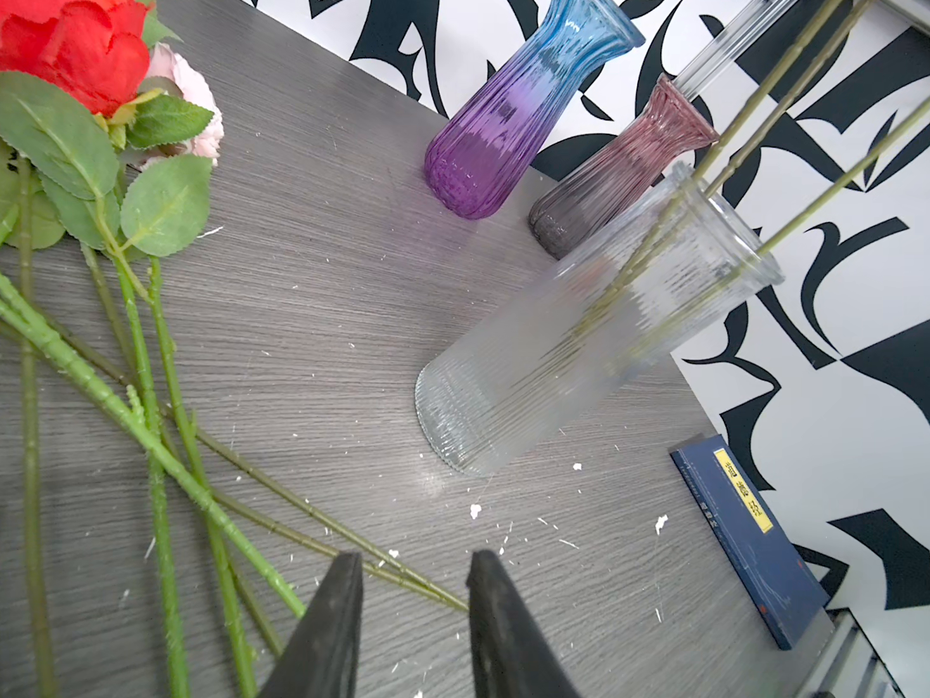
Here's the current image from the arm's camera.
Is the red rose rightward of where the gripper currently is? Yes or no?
No
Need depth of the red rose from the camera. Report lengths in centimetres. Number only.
16.5
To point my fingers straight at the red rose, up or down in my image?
up
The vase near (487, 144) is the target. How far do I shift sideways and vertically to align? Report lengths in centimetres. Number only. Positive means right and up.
+8.4, +5.6
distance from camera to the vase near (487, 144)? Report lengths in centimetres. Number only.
44.0
